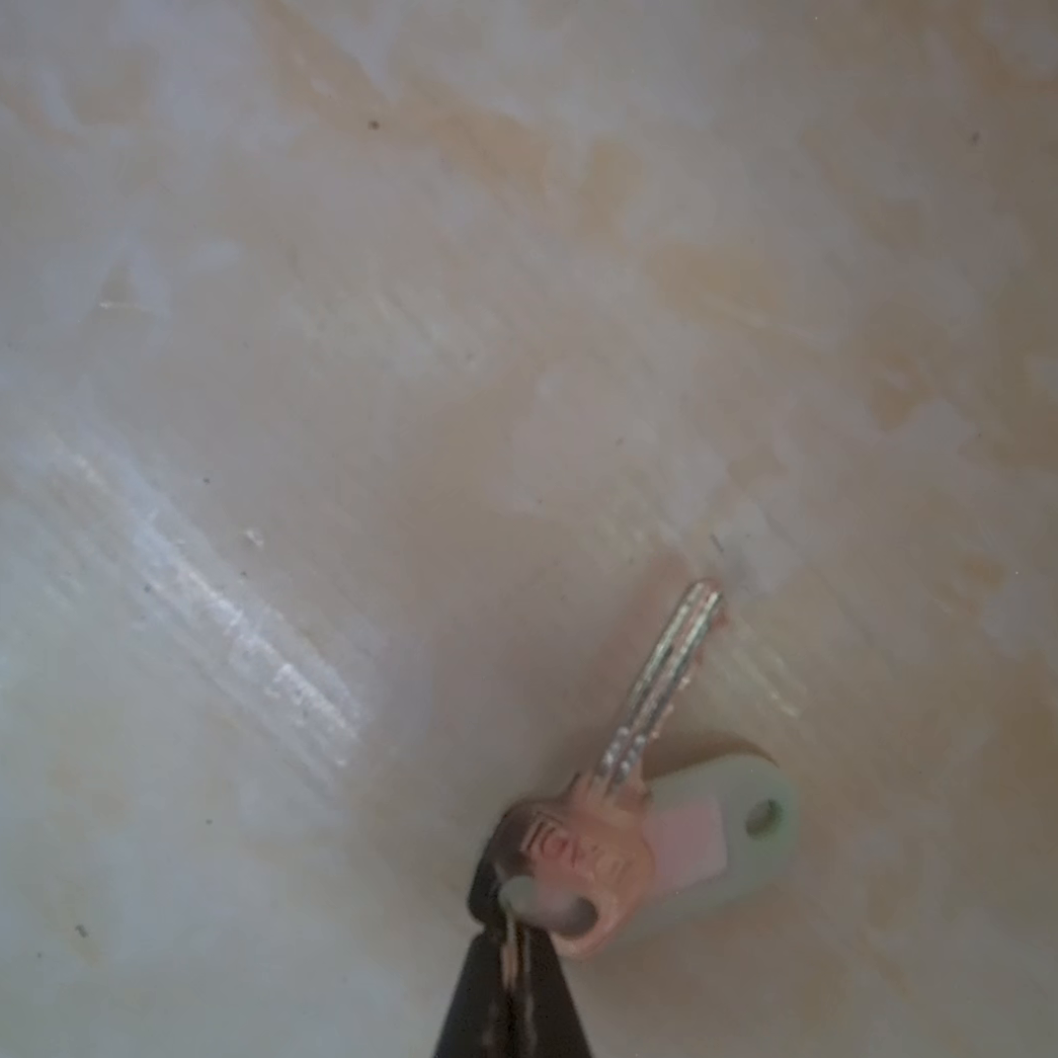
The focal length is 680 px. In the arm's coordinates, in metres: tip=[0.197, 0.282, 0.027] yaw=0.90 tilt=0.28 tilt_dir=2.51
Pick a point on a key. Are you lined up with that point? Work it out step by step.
Key: at (568, 845)
Going straight down, the gripper lands at: (507, 958)
Gap right in the image ≈ 0.009 m
Gap up in the image ≈ 0.015 m
Image right, in the arm's axes = (cos(yaw), sin(yaw)) = (cos(0.90), sin(0.90)) = (0.622, 0.783)
Image up, in the arm's axes = (-sin(yaw), cos(yaw)) = (-0.783, 0.622)
Move = gap right × image right + gap up × image up = 0.009 × (0.622, 0.783) + 0.015 × (-0.783, 0.622) = (-0.006, 0.016) m
Goal = tip + move = (0.197, 0.282) + (-0.006, 0.016) = (0.191, 0.298) m
Length of the move = √((-0.006)² + 0.016²) = 0.017 m
Lined up (within 0.02 m)? 0.017 < 0.02, so yes
